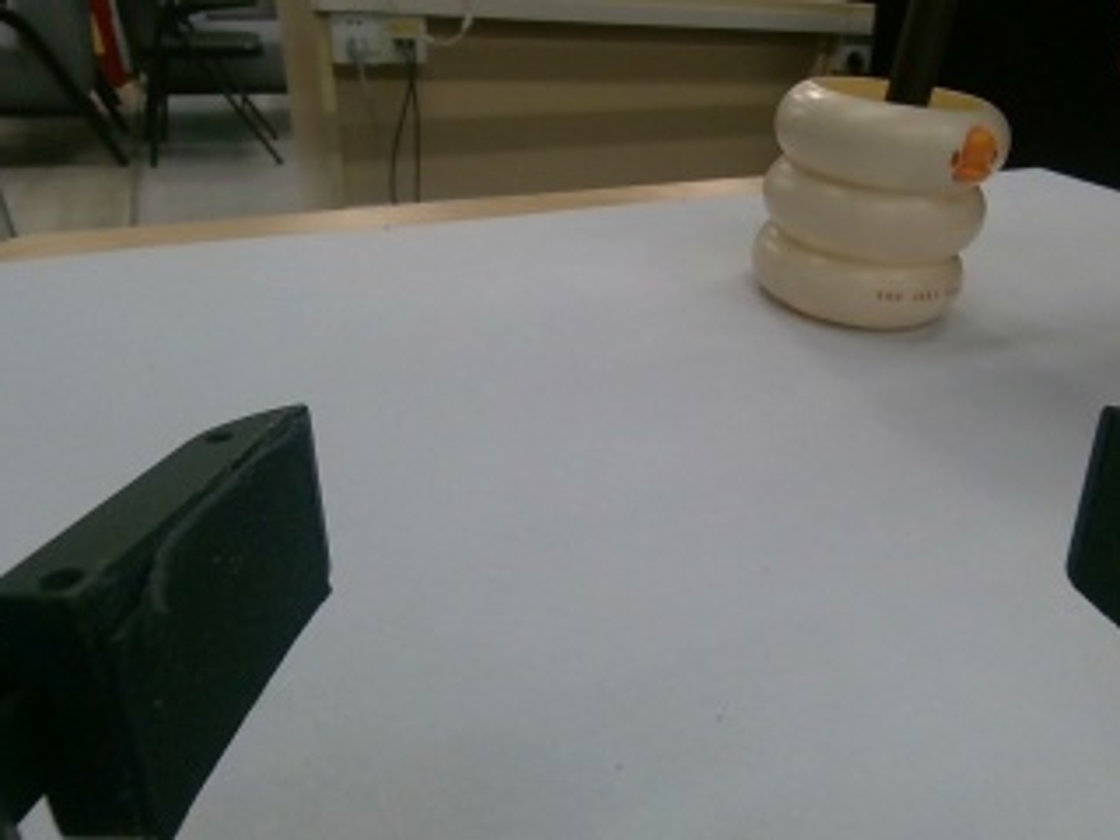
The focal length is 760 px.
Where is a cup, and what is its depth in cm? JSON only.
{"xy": [876, 204], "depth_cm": 32.5}
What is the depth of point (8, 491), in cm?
21.8
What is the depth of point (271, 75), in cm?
283.8
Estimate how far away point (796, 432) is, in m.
0.278
